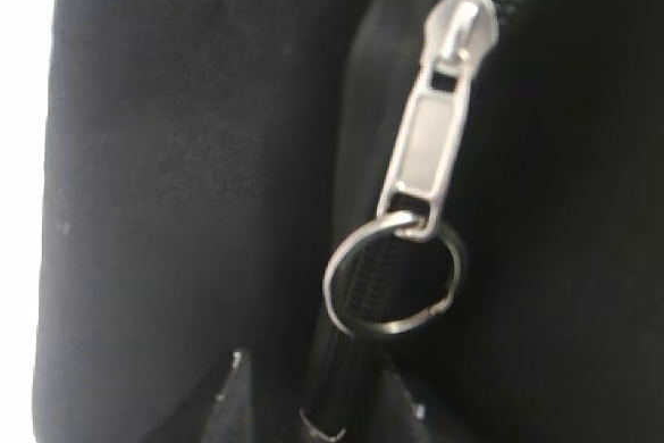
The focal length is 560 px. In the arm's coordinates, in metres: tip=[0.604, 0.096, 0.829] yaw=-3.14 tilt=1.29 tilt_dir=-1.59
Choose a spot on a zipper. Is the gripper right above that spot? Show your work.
Zipper: pixel (437, 138)
Going straight down, the gripper lands at: (311, 389)
Error right in the image ≈ 0.014 m
Error up in the image ≈ 0.001 m
Image right, in the arm's axes = (cos(yaw), sin(yaw)) = (cos(-3.14), sin(-3.14)) = (-1.000, -0.002)
Image up, in the arm's axes = (-sin(yaw), cos(yaw)) = (0.002, -1.000)
Move = error right × image right + error up × image up = 0.014 × (-1.000, -0.002) + 0.001 × (0.002, -1.000) = (-0.014, -0.001) m
Goal = tip + move = (0.604, 0.096) + (-0.014, -0.001) = (0.590, 0.095) m
Distance to move = √((-0.014)² + (-0.001)²) = 0.014 m
Lined up (within 0.02 m)? 0.014 < 0.02, so yes
